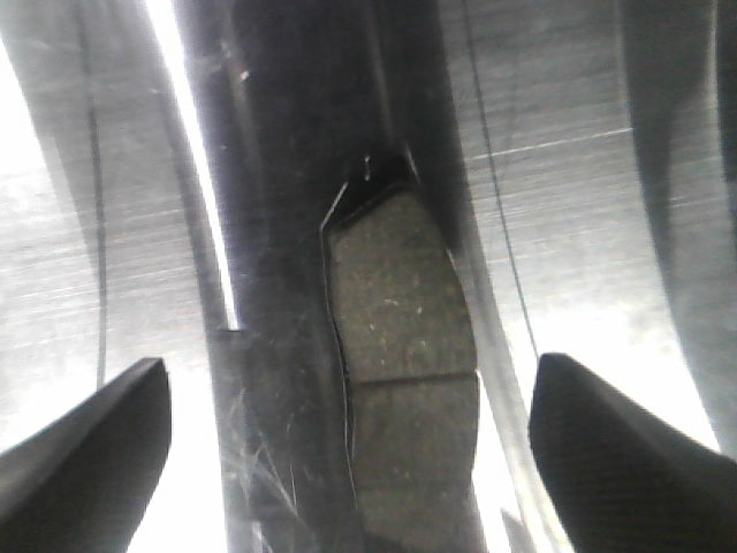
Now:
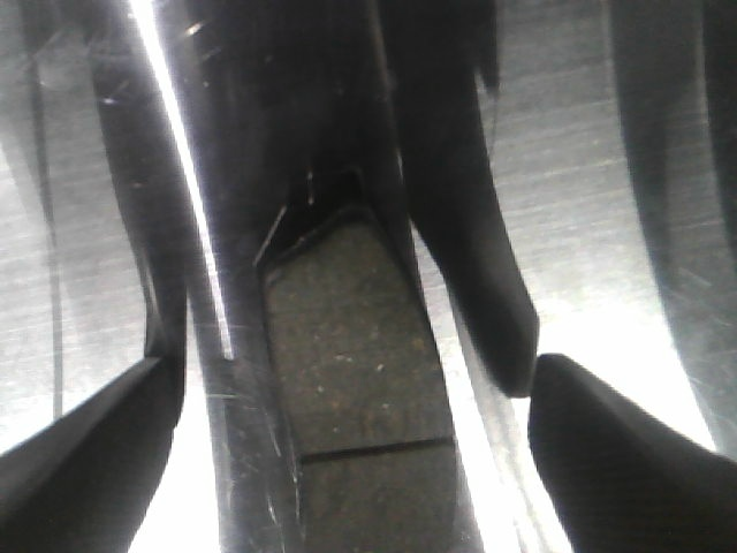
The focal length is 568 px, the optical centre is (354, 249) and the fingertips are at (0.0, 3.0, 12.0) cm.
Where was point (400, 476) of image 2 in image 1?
[433, 404]
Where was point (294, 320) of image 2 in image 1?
[353, 269]
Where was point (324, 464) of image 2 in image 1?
[372, 392]
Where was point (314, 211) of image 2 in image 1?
[370, 185]
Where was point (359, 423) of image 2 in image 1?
[402, 357]
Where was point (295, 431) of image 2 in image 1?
[350, 363]
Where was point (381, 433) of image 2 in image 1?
[419, 366]
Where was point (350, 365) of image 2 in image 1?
[396, 308]
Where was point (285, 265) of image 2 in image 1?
[347, 225]
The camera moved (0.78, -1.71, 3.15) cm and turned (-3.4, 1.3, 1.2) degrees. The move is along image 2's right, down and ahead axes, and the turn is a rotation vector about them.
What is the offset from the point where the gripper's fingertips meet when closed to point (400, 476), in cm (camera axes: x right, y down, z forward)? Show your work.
In image 1: (433, 404)
Lens distortion: small
Without the rotation = (433, 404) rotated by (3.4, -1.3, -1.2) degrees = (422, 366)
Shift in y = 366 − 476 = -110 px
Pixels from centre = 366 − 249 = 117 px
Depth = (focal length × move down − pixels from centre × move ahead) / shift = (568 × (-1.71) − 117 × 3.15) / (-110) = (-971.28 − 368.55) / (-110) = -1339.83 / (-110) = 12.2 cm
Right of the camera = (x − centre x) × depth / focal length = (400 − 354) × 12.2 / 568 = 1.0 cm
Down from the camera = (y − centre y) × depth / focal length = (476 − 249) × 12.2 / 568 = 4.9 cm
From the fingertips = (right, down, depth) − fingertips = (1.0, 4.9, 12.2) − (0.0, 3.0, 12.0) = (1.0, 1.9, 0.2) cm
Would the fingertips close on that exact spot? maybe
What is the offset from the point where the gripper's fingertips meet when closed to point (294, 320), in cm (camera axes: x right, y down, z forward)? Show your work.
In image 1: (353, 269)
Lens distortion: small
Without the rotation = (353, 269) rotated by (3.4, -1.3, -1.2) degrees = (340, 235)
Shift in y = 235 − 320 = -85 px
Pixels from centre = 235 − 249 = -14 px
Depth = (focal length × move down − pixels from centre × move ahead) / shift = (568 × (-1.71) − (-14) × 3.15) / (-85) = (-971.28 − (-44.1)) / (-85) = -927.18 / (-85) = 10.9 cm
Right of the camera = (x − centre x) × depth / focal length = (294 − 354) × 10.9 / 568 = -1.2 cm
Down from the camera = (y − centre y) × depth / focal length = (320 − 249) × 10.9 / 568 = 1.4 cm
From the fingertips = (right, down, depth) − fingertips = (-1.2, 1.4, 10.9) − (0.0, 3.0, 12.0) = (-1.2, -1.6, -1.1) cm
Would the fingertips close on that exact spot? no
